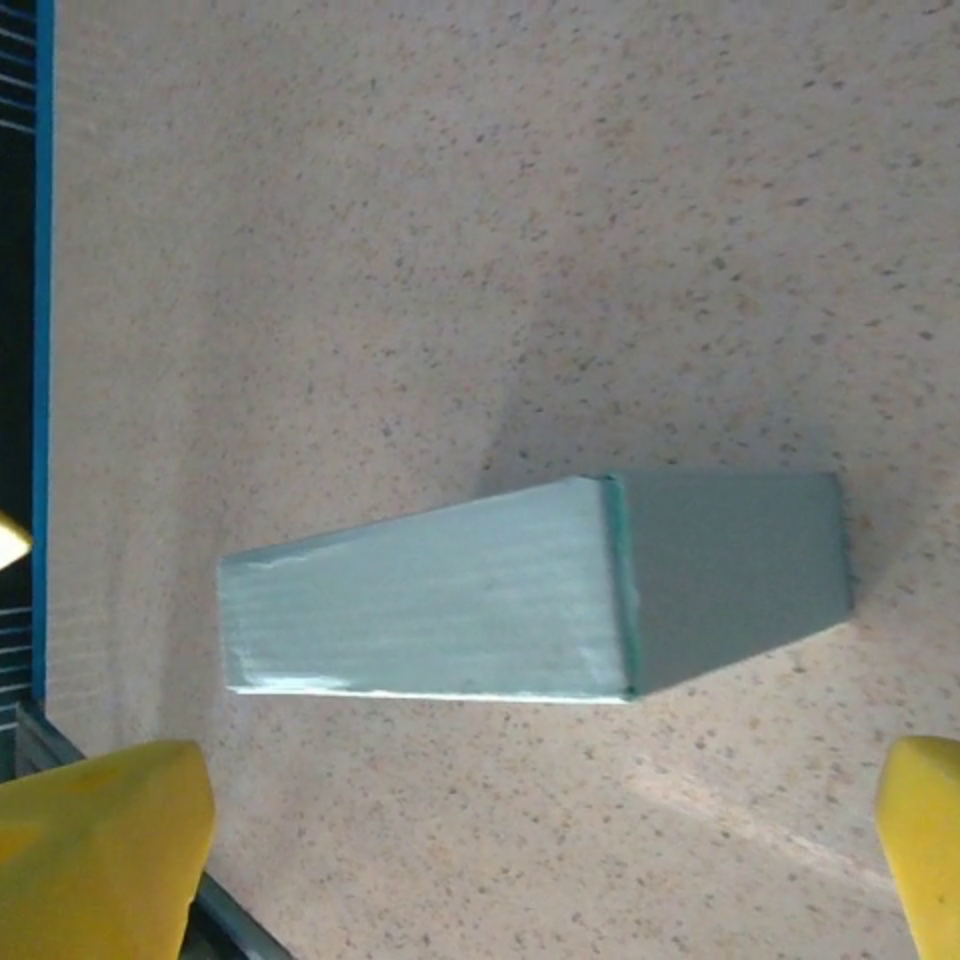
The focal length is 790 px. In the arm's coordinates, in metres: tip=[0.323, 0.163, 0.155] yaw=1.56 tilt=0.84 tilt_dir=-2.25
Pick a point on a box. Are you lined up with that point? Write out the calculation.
Box: at (529, 591)
Where the gripper would land, going straight down: (911, 625)
Gap right in the image ~ -0.040 m
Gap up in the image ~ 0.016 m
Image right, in the arm's axes = (cos(yaw), sin(yaw)) = (cos(1.56), sin(1.56)) = (0.011, 1.000)
Image up, in the arm's axes = (-sin(yaw), cos(yaw)) = (-1.000, 0.011)
Move = gap right * image right + gap up * image up = -0.040 * (0.011, 1.000) + 0.016 * (-1.000, 0.011) = (-0.016, -0.040) m
Goal = tip + move = (0.323, 0.163) + (-0.016, -0.040) = (0.307, 0.123) m
Length of the move = sqrt((-0.016)**2 + (-0.040)**2) = 0.043 m
Lined up (within 0.02 m)? 0.043 >= 0.02, so no
